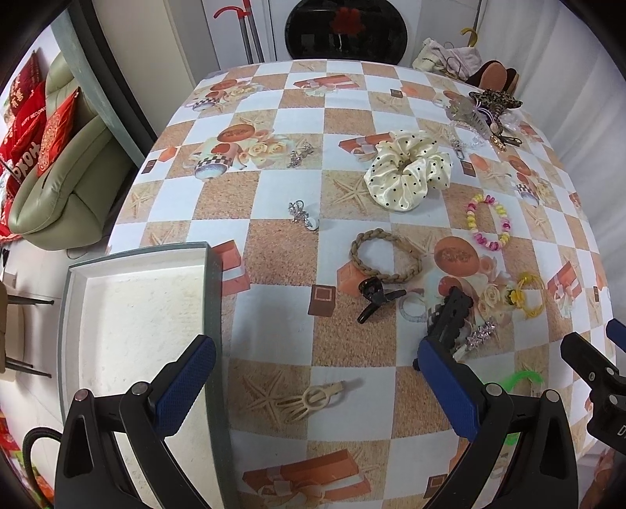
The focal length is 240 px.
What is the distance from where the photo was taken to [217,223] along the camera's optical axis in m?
0.224

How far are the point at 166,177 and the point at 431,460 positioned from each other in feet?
1.378

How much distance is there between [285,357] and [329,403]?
0.166 ft

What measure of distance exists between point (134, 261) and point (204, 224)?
0.084m

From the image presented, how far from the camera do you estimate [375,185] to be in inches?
8.57

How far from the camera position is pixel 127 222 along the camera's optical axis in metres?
0.230

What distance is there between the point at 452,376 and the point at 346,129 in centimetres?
29.2

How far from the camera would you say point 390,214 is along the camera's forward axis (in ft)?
0.729

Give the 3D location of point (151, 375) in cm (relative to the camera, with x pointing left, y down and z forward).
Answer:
(14.9, 9.7, 16.5)

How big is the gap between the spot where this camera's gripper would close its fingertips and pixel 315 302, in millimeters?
64

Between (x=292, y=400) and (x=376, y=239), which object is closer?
(x=292, y=400)

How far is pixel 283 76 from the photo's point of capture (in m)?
0.326

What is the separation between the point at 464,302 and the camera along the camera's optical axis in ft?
0.596

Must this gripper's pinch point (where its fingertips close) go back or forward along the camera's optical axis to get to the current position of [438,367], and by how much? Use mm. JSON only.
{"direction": "back", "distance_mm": 45}

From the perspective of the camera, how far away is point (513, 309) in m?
0.184

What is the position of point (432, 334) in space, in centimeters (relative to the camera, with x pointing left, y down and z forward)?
(-9.6, 5.4, 17.6)

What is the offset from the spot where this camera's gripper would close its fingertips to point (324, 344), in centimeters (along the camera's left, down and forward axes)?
(-0.7, 2.5, 5.2)

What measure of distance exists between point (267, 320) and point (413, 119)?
32.7 centimetres

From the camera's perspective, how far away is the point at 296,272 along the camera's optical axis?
8.03 inches

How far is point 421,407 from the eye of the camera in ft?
0.524

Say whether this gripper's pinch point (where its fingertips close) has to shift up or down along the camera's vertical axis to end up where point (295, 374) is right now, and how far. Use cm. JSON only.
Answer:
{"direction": "down", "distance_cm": 4.8}

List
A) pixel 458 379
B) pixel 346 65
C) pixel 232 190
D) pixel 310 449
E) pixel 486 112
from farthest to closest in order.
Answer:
pixel 346 65 → pixel 486 112 → pixel 232 190 → pixel 310 449 → pixel 458 379

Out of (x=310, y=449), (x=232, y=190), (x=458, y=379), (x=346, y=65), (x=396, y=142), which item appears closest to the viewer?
(x=458, y=379)

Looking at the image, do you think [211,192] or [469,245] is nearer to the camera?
[469,245]

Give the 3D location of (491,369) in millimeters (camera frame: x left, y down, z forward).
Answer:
(-163, 94, 166)

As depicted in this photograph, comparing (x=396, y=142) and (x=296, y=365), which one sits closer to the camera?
(x=296, y=365)

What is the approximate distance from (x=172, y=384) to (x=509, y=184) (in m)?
0.399
